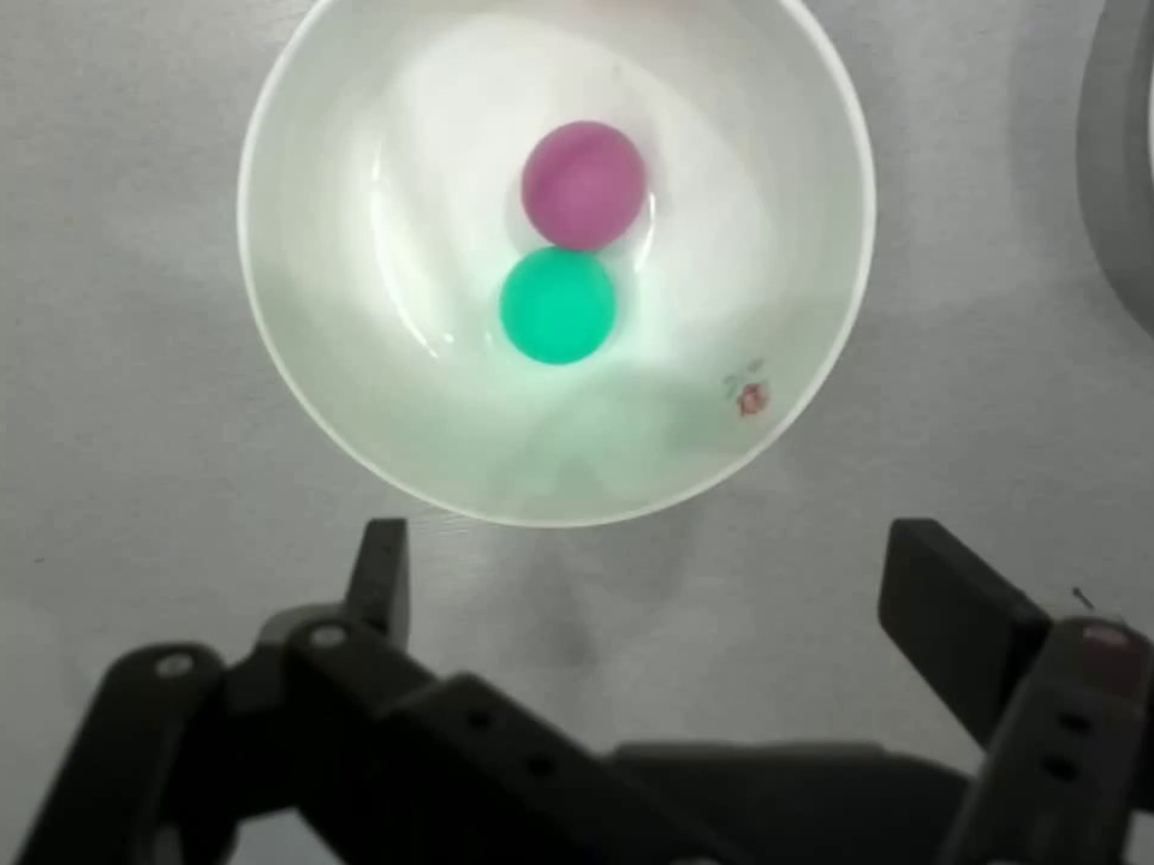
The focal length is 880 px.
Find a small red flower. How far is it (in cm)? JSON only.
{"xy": [753, 394], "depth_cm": 27.1}
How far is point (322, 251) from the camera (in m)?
0.28
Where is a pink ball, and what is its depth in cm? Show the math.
Location: (582, 178)
Edge pixels: (538, 230), (629, 139)
Size in the image = √((629 - 538)² + (230 - 139)²) = 129 px
Real size ≈ 3.9 cm
Depth = focal length × real size / size in the image = 880 × 3.9 / 129 = 26.6 cm
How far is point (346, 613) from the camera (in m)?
0.12
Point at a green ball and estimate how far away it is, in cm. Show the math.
Location: (560, 296)
Edge pixels: (557, 248), (557, 363)
Size in the image = 363 - 248 = 115 px
Real size ≈ 3.8 cm
Depth = focal length × real size / size in the image = 880 × 3.8 / 115 = 29.1 cm
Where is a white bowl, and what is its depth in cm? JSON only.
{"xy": [416, 94], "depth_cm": 28.3}
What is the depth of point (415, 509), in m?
0.38
